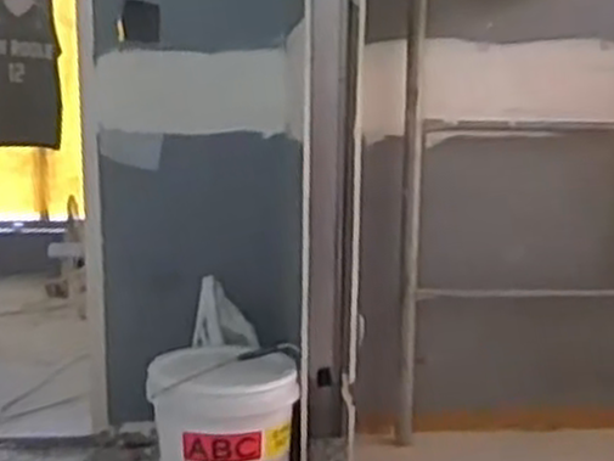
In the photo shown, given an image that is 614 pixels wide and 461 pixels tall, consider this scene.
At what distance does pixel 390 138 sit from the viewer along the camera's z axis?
2.252 meters

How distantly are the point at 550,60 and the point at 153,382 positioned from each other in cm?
119.6

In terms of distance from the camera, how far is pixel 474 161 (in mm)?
2280

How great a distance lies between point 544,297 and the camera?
2.315 meters

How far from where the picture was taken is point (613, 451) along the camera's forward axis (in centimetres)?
220.0

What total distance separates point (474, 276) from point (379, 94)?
49.6cm

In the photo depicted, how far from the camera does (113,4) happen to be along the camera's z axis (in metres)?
2.253

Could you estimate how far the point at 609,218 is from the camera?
2289mm

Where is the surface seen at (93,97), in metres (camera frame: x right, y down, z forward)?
(-0.513, -0.315, 2.263)

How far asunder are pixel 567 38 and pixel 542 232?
1.592 feet

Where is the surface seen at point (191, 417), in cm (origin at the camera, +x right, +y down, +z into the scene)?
(-21.9, 35.6, 175.6)

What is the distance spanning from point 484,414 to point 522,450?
13.8 cm

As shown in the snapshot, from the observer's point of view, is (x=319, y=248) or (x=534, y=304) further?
(x=534, y=304)

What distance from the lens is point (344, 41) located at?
71.77 inches

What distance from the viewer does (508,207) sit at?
7.520 feet

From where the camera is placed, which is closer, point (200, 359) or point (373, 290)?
point (200, 359)

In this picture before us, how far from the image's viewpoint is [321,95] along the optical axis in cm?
182.9

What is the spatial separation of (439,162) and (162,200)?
2.204 feet

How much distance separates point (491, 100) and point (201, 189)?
2.372ft

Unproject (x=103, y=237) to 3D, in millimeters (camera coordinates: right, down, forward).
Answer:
(-502, 19, 2308)

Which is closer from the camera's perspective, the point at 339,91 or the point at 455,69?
the point at 339,91
